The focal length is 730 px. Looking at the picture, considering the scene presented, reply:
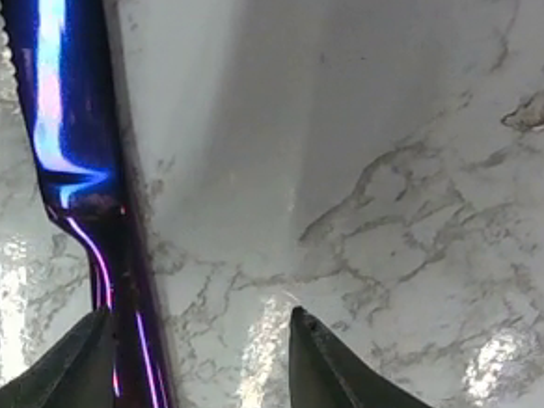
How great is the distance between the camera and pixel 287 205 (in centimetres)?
15.4

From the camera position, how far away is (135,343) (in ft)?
0.565

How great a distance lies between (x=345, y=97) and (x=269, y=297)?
2.04 inches

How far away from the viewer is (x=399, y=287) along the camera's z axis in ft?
0.540

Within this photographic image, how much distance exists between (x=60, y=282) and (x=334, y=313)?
0.211 feet

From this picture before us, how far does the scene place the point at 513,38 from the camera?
0.133 m

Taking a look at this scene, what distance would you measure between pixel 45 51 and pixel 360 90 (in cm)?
5.9

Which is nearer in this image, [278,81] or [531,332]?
[278,81]

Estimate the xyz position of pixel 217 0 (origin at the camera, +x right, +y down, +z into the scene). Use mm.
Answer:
(-10, -36, 130)

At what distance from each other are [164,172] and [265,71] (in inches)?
1.19

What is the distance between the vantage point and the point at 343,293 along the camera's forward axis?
0.544ft

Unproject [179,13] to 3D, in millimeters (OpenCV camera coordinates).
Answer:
(-17, -34, 132)

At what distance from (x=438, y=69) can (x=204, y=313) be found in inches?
3.01

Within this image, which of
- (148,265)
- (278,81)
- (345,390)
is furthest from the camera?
(148,265)

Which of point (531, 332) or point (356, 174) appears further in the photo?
point (531, 332)

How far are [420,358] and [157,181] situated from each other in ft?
0.250

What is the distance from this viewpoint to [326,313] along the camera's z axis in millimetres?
170

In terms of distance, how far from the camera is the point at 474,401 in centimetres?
18.3

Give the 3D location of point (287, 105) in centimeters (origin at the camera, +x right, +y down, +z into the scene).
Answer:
(0.3, -1.9, 14.1)

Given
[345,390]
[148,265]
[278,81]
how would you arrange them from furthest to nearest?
1. [148,265]
2. [278,81]
3. [345,390]

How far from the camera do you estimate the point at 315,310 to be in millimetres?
169

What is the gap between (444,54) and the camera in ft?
0.442
